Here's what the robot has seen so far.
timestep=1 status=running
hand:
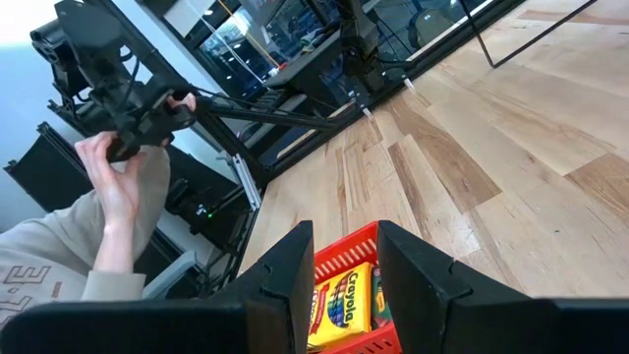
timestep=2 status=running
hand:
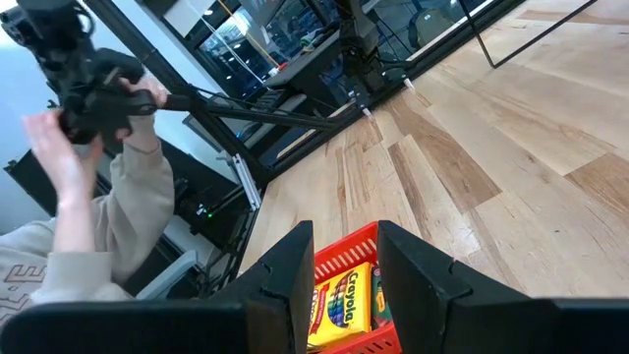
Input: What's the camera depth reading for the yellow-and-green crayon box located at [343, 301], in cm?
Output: 27.1 centimeters.
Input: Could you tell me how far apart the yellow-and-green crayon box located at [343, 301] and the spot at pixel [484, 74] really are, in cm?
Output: 43.0 centimeters.
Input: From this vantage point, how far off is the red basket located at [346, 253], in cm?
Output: 31.0 centimeters.
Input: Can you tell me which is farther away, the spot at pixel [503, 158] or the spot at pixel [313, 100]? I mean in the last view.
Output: The spot at pixel [313, 100].
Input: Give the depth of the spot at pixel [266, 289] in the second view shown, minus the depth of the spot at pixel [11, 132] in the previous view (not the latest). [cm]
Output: -239.3 centimeters.
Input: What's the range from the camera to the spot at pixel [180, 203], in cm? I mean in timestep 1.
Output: 88.8 centimeters.
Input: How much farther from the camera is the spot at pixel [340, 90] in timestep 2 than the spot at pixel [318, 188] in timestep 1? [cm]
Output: 58.8 centimeters.
